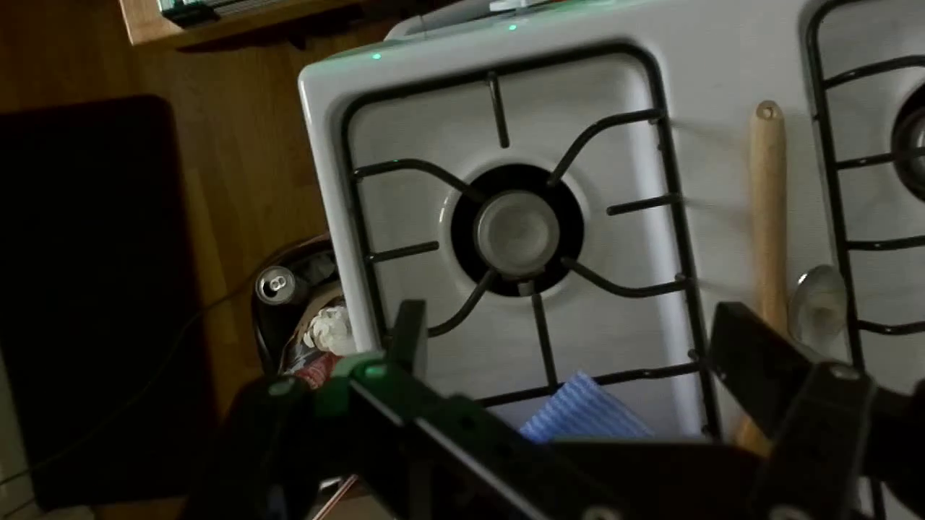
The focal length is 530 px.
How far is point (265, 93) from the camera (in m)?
1.295
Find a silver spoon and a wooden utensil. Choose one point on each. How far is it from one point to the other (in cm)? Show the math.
Silver spoon: pixel (819, 308), depth ≈ 37.2 cm
Wooden utensil: pixel (768, 217), depth ≈ 36.6 cm
Difference across the image ≈ 7.4 cm
Depth difference = 37.2 - 36.6 = 0.6 cm
Straight-line distance = √(difference across the image² + depth difference²) = √(7.4² + 0.6²) = 7.4 cm
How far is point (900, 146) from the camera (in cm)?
39.2
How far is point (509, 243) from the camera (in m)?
0.392
